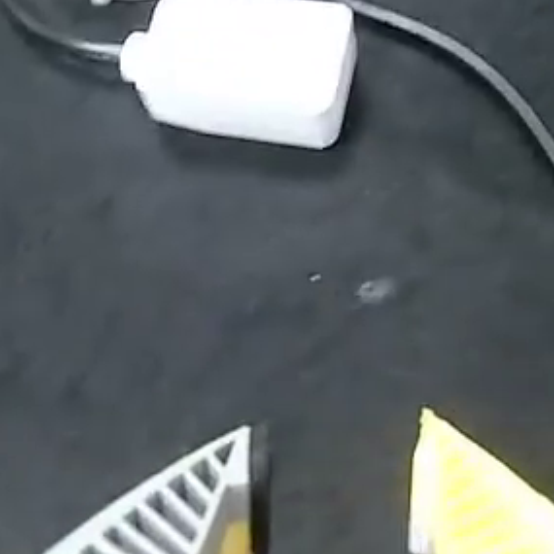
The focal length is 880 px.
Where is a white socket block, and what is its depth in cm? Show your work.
Position in the image: (234, 65)
Edge pixels: (122, 48), (349, 79)
Apparent size = √((349 − 122)² + (79 − 48)²) = 229 px
Physical size ≈ 5.6 cm
Depth = focal length × physical size ÷ apparent size = 880 × 5.6 ÷ 229 = 21.5 cm
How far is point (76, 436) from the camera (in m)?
0.199
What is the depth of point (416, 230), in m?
0.208
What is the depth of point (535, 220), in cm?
20.5
